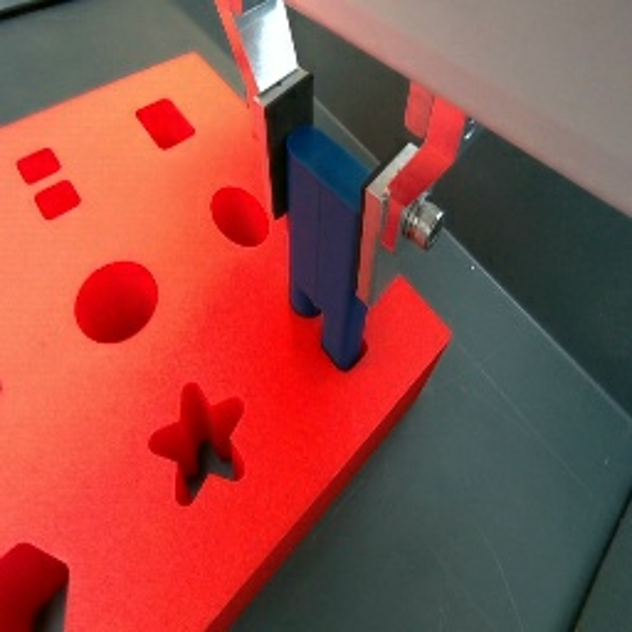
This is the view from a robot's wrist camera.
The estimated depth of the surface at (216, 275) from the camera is 18.6 cm.
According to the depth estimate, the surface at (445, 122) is 9.2 cm from the camera.
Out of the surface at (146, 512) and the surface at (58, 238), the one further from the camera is the surface at (58, 238).
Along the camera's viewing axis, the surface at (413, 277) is 26.6 cm out.
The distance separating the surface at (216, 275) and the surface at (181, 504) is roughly 8.0 cm.
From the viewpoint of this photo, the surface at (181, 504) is 14.5 cm away.
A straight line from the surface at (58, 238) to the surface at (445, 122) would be 18.2 cm long.
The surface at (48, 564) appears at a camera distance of 14.0 cm.
